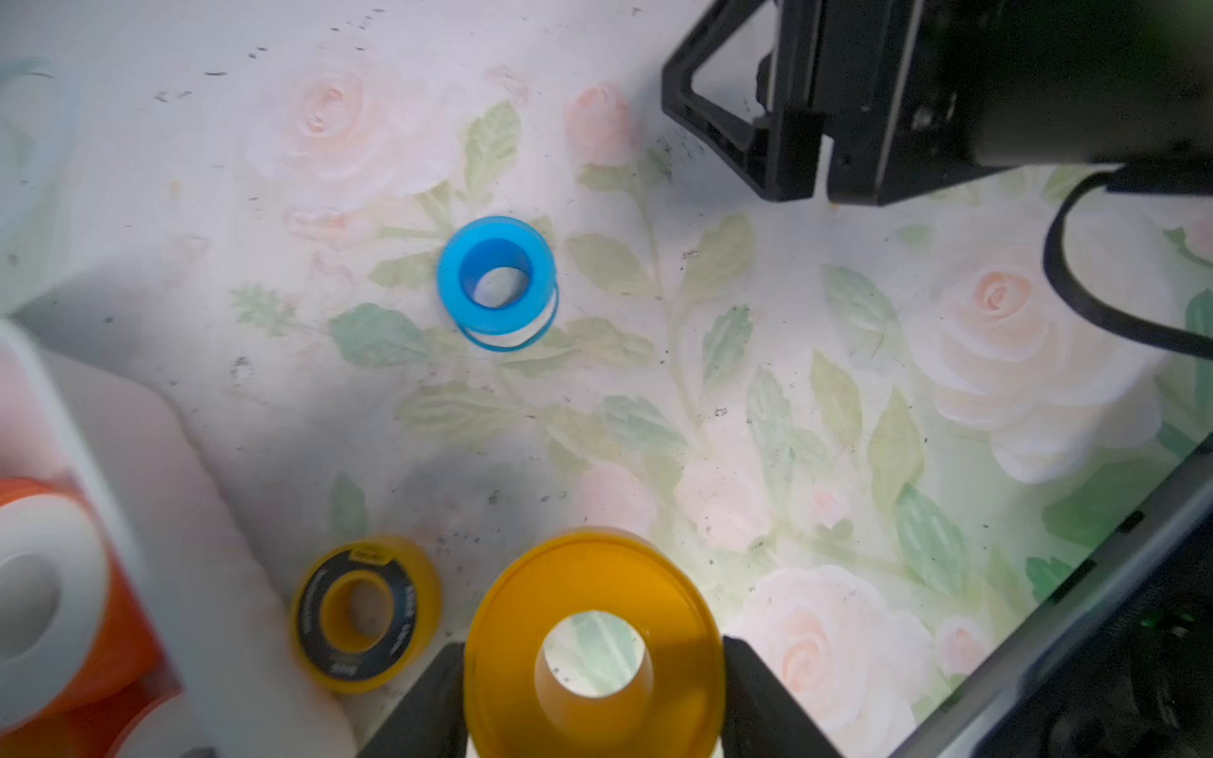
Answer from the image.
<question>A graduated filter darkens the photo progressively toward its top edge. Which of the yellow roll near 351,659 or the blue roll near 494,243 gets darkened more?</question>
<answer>The blue roll.</answer>
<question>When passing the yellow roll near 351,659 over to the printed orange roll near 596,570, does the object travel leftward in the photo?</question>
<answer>No.</answer>
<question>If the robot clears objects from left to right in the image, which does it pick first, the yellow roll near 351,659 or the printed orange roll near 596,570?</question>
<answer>The yellow roll.</answer>
